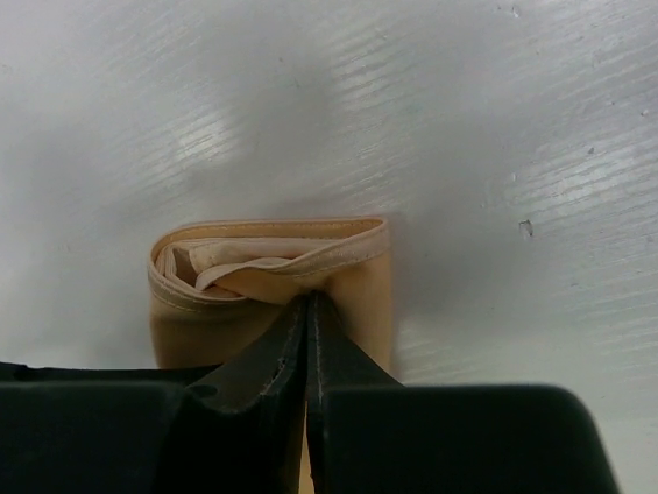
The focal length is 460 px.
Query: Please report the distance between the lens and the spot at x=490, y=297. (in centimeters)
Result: 14.4 cm.
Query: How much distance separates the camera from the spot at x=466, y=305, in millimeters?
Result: 147 mm.
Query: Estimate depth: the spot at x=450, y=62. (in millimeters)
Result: 121 mm.
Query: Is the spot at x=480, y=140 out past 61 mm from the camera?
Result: Yes.
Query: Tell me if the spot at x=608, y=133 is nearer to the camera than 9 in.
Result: Yes.
